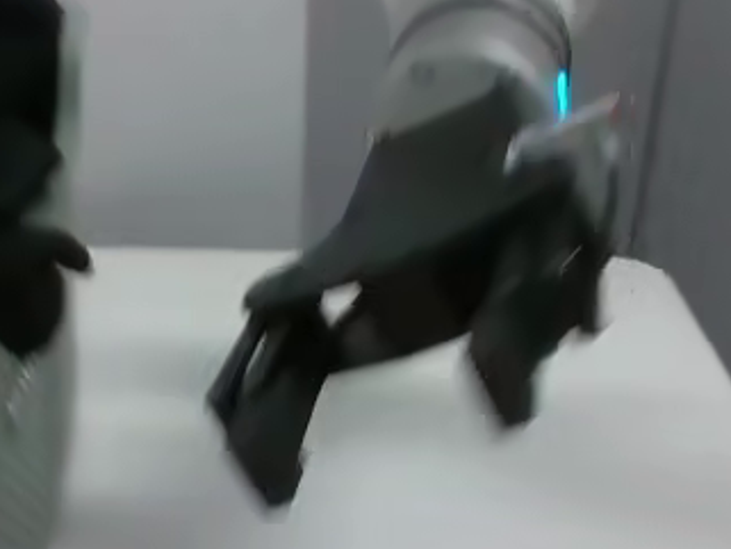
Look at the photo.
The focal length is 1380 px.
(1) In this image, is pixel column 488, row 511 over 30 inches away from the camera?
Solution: no
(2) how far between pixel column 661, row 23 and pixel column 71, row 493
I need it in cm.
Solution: 108.3 centimetres
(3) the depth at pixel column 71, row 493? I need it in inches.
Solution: 23.0 inches
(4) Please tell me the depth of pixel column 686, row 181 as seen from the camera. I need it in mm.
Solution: 1621 millimetres
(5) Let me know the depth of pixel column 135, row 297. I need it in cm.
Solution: 76.2 centimetres
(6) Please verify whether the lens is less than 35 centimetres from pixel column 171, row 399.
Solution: no
